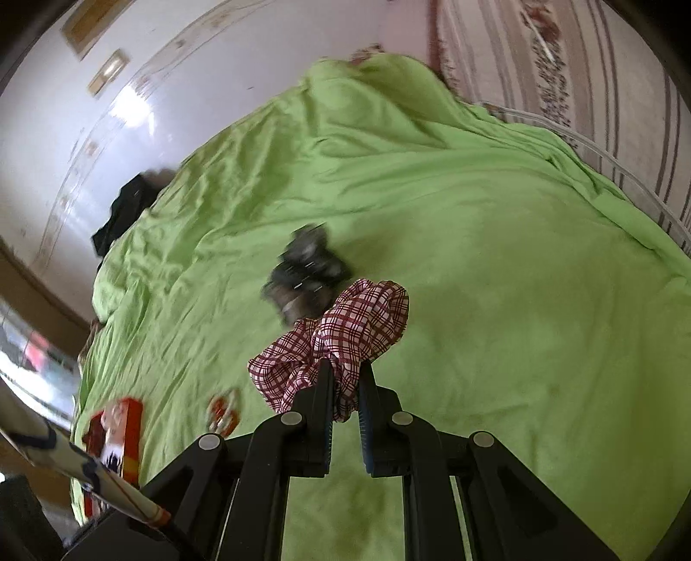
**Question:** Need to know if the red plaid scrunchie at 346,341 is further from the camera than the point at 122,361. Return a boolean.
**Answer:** false

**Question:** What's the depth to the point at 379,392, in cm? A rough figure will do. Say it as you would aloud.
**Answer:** nine centimetres

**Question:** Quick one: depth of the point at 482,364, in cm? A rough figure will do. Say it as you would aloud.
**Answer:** seventeen centimetres

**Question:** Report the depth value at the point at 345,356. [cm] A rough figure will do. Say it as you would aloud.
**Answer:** eleven centimetres

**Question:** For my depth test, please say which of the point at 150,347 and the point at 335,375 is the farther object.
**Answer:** the point at 150,347

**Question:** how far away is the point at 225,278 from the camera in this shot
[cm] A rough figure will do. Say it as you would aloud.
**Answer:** forty-two centimetres

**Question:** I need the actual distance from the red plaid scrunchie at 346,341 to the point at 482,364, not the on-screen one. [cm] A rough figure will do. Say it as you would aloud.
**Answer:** twelve centimetres

